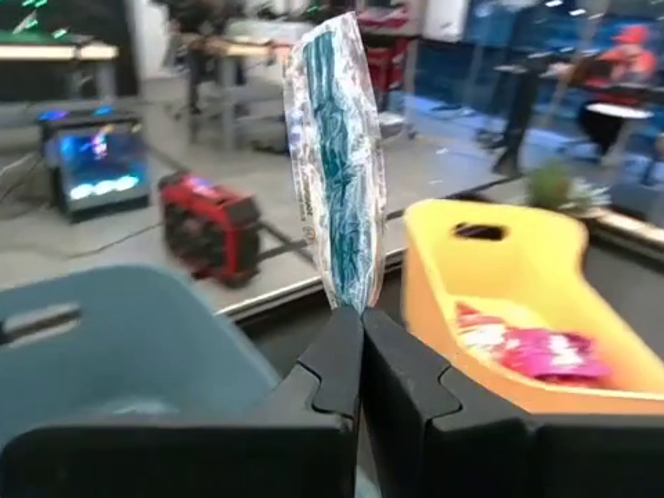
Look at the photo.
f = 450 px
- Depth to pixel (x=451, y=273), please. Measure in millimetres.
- Roughly 513 millimetres from the viewpoint.
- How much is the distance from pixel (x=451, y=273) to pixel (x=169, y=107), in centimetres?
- I get 496.8 centimetres.
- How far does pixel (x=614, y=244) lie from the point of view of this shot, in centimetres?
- Maybe 72.3 centimetres.
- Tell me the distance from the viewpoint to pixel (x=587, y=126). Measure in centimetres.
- It's 372.5 centimetres away.
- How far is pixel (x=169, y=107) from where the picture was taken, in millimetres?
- Estimated at 4821 millimetres.
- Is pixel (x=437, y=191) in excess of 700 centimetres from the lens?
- No
